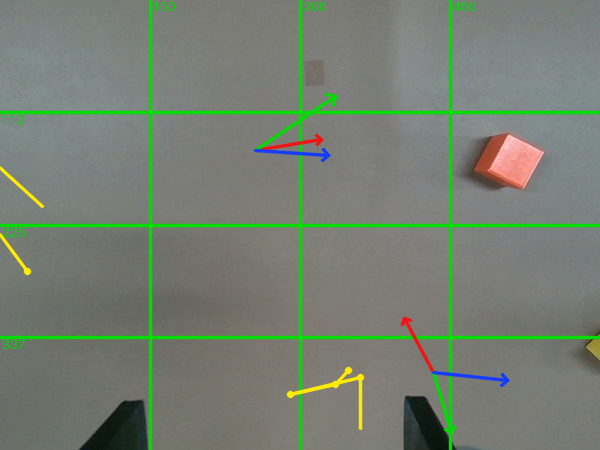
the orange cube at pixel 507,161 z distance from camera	505 mm.
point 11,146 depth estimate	569 mm.
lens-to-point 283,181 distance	563 mm.
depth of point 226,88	549 mm.
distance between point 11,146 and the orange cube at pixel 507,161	618 mm.
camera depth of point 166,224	576 mm.
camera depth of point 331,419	608 mm.
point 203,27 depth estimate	540 mm.
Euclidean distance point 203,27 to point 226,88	76 mm.
